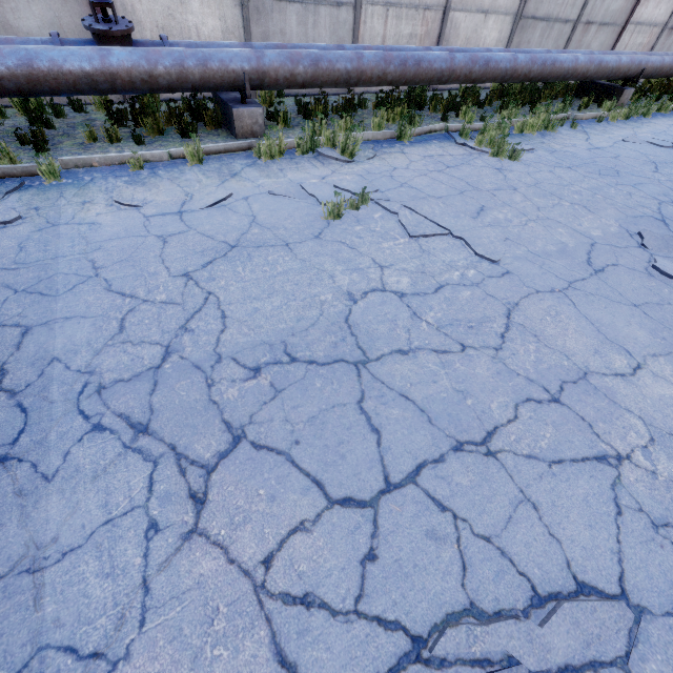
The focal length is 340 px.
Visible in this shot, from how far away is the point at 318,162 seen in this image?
5.88 metres

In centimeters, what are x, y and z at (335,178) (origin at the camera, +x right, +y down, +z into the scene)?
(-1, -256, 545)

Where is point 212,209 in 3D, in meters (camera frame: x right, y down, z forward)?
(-1.63, -1.68, 4.45)

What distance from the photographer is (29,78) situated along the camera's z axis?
4.71 metres

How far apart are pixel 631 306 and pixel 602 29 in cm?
1537

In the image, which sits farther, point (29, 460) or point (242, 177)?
point (242, 177)

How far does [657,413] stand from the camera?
8.66 feet

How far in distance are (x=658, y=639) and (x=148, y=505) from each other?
108 inches

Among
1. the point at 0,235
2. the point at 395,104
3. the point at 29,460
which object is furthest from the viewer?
the point at 395,104

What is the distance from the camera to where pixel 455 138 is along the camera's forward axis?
23.5 feet

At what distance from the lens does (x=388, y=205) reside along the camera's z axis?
4797 millimetres

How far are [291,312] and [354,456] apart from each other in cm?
149

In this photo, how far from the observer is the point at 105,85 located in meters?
5.13

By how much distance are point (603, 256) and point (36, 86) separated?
26.6ft

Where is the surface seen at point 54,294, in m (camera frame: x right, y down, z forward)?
(-2.62, -0.39, 3.12)

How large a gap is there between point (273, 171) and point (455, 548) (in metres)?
5.52

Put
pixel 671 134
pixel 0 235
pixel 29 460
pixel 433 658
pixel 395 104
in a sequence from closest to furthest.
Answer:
pixel 433 658 < pixel 29 460 < pixel 0 235 < pixel 395 104 < pixel 671 134

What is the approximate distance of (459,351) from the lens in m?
2.96

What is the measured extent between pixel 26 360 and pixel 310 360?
219 centimetres

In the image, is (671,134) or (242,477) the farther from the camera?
(671,134)

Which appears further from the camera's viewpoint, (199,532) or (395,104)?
(395,104)

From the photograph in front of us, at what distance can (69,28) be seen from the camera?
6531 mm

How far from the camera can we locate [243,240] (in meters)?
3.98
